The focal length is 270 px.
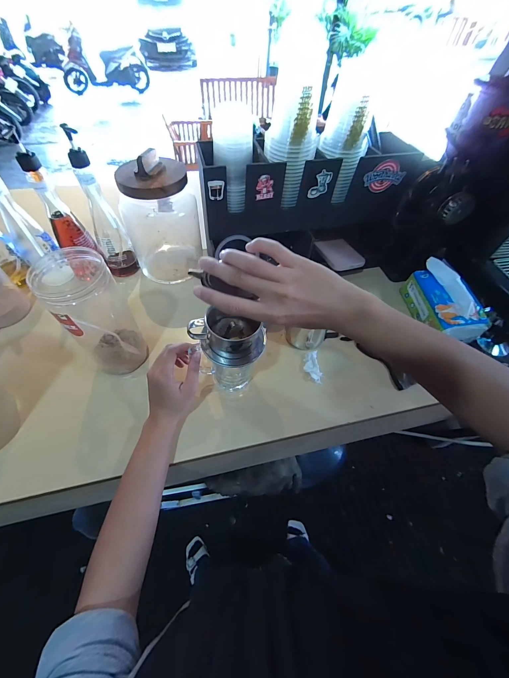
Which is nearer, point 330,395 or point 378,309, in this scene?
point 378,309

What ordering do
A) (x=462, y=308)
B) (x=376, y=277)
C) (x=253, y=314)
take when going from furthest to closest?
(x=376, y=277) → (x=462, y=308) → (x=253, y=314)

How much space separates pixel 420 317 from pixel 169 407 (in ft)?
1.678

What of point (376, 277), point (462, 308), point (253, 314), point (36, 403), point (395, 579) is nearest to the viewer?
point (253, 314)

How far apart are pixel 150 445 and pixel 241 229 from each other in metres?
0.410

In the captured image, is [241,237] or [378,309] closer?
[378,309]

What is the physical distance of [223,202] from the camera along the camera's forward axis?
463 mm

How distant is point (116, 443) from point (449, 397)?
1.419ft

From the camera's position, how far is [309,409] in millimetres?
458

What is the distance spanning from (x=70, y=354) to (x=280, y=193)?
1.595ft

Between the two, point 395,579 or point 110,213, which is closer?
point 110,213

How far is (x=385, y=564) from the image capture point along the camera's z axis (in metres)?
1.153

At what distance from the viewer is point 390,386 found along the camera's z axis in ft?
1.588

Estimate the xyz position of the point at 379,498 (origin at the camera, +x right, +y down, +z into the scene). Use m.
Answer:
(0.572, 0.727, 1.284)

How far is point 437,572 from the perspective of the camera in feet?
3.717

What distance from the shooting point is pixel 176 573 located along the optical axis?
1.084 metres

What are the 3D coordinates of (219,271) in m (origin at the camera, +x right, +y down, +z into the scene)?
(-0.033, -0.064, 0.244)

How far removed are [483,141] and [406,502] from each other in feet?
4.639

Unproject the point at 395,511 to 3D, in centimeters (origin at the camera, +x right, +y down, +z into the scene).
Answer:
(63.0, 76.8, 126.0)

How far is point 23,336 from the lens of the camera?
49.7cm

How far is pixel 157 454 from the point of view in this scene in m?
0.374

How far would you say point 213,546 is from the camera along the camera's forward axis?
45.67 inches

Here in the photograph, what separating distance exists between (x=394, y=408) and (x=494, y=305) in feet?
1.032
